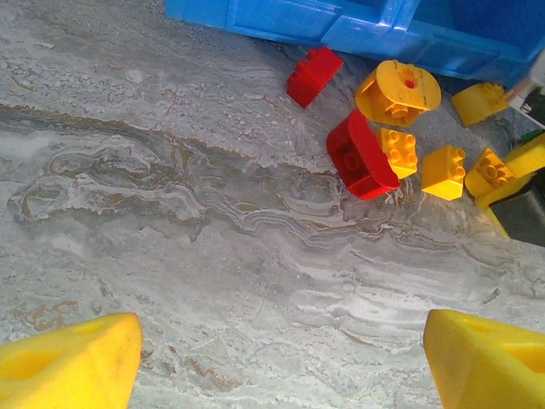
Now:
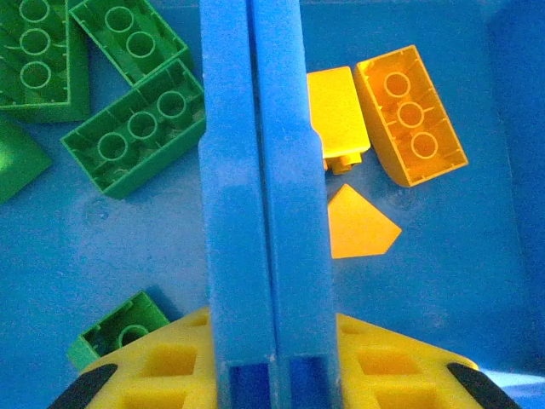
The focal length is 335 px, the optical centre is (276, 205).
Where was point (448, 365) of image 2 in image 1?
on the gripper
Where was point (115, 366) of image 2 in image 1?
on the gripper
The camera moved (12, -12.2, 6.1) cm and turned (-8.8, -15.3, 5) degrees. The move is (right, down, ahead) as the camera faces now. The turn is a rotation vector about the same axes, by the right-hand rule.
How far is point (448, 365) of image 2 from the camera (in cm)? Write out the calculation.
Same point in image 1: it moves with the camera, so can't triangulate
Depth ≈ 6.1 cm
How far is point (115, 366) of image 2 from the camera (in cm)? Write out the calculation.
Same point in image 1: it moves with the camera, so can't triangulate
Depth ≈ 6.3 cm
